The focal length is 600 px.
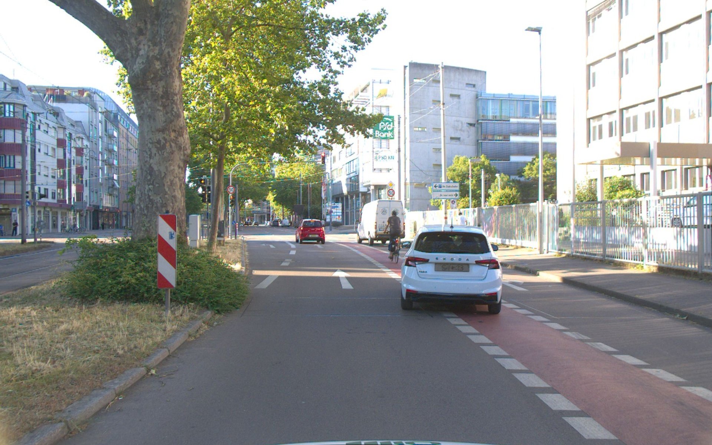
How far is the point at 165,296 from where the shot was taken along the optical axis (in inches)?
341

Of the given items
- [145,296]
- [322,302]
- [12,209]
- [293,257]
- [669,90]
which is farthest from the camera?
[12,209]

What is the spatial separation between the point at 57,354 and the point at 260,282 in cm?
838

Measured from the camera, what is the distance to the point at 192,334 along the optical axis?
7.71 m

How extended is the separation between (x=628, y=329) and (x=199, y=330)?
6.27 meters

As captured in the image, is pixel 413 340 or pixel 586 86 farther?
pixel 586 86

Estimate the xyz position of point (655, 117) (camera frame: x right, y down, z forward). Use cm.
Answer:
(2225, -732, 4544)

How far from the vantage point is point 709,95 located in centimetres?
4075

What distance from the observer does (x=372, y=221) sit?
3545 cm

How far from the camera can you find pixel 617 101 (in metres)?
50.0

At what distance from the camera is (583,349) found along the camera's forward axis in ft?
24.4

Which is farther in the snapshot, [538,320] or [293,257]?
[293,257]

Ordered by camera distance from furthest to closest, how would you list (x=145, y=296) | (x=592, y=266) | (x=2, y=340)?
(x=592, y=266), (x=145, y=296), (x=2, y=340)

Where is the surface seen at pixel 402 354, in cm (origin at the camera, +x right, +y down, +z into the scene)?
(47, 149, 693)

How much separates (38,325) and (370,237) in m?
29.2

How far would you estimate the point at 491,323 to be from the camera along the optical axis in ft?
29.6

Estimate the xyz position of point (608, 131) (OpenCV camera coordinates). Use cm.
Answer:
(2145, -725, 5203)

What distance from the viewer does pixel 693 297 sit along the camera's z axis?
37.5 feet

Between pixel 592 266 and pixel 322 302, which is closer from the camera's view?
pixel 322 302

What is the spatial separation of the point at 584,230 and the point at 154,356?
1781 cm

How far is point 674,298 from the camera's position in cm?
1138

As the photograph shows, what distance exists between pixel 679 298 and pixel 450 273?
490cm

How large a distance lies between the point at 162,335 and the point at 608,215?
15752 mm
